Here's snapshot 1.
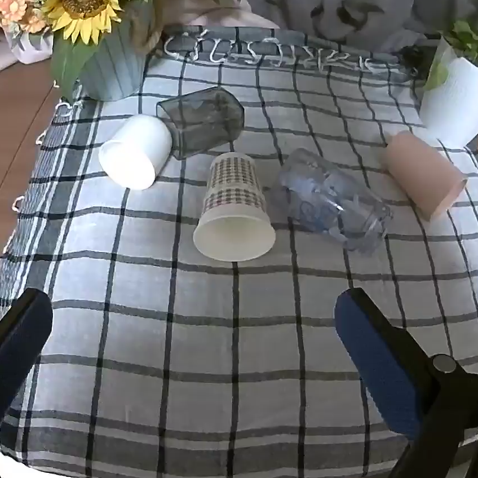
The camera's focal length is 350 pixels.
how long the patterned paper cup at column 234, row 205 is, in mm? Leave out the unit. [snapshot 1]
105
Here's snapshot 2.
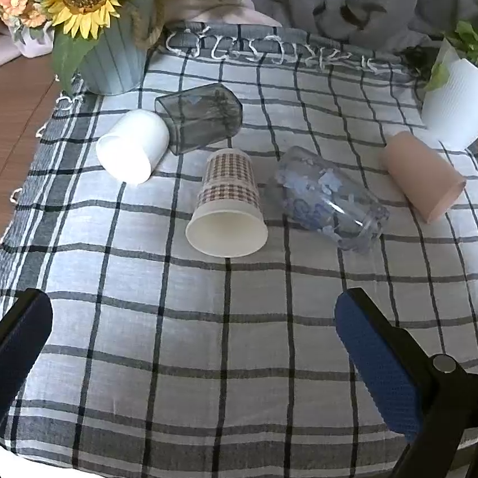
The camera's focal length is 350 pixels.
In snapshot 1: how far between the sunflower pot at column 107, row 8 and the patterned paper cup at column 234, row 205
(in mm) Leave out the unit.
230
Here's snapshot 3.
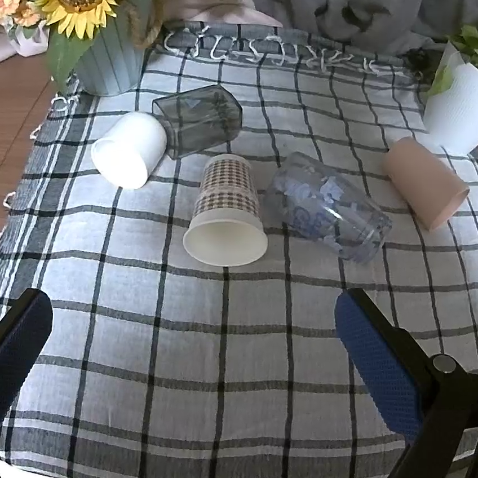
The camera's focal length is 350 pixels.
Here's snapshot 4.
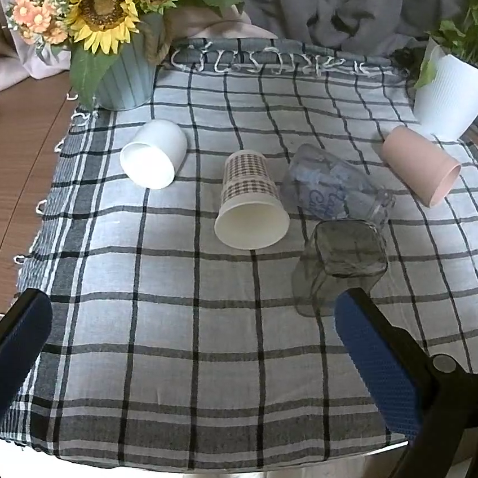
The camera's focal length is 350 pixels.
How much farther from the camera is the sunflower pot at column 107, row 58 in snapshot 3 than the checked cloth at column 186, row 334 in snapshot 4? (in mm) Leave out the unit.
124
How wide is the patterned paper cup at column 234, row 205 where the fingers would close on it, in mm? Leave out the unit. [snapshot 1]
64
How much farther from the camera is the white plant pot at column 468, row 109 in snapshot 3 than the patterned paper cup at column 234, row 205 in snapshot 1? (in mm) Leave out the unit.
78
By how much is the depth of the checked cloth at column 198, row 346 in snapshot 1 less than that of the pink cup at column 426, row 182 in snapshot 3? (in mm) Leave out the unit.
49
